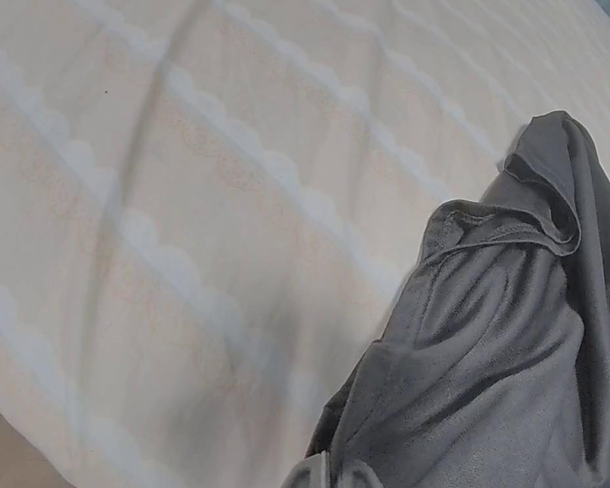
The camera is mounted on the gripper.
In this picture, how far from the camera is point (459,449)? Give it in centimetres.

about 13.1 centimeters

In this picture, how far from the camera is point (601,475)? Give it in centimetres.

about 14.5 centimeters

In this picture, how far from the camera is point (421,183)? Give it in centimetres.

about 21.2 centimeters

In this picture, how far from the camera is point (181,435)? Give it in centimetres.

about 13.0 centimeters

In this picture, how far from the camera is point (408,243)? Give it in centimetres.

about 19.4 centimeters

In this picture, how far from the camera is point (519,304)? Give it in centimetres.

about 17.2 centimeters

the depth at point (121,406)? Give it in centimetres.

about 12.8 centimeters

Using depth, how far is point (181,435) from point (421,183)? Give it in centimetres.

about 19.6 centimeters

